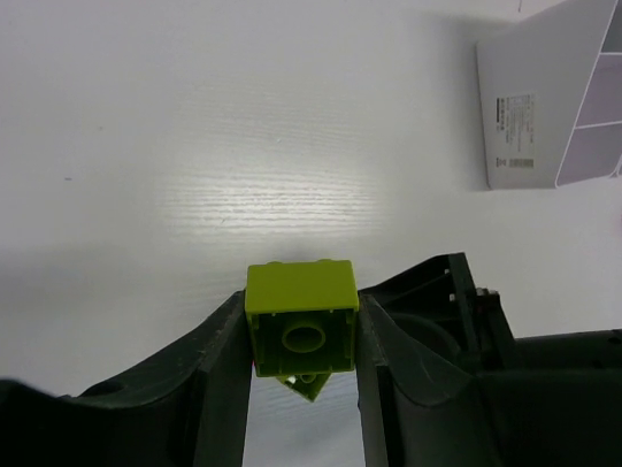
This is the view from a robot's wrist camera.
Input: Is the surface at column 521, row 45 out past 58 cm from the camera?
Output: no
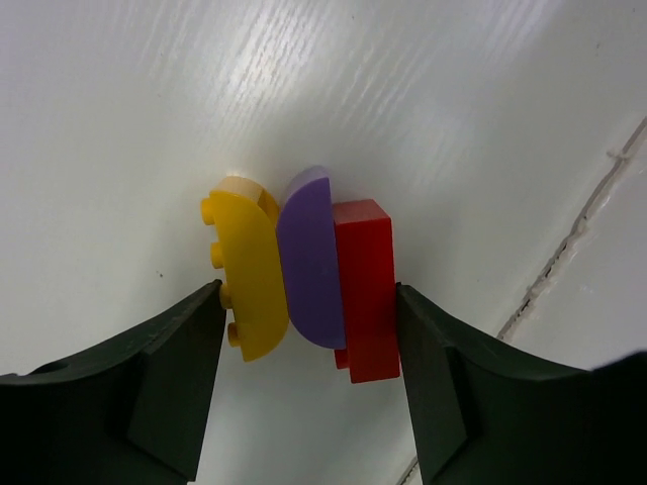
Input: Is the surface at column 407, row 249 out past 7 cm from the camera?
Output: yes
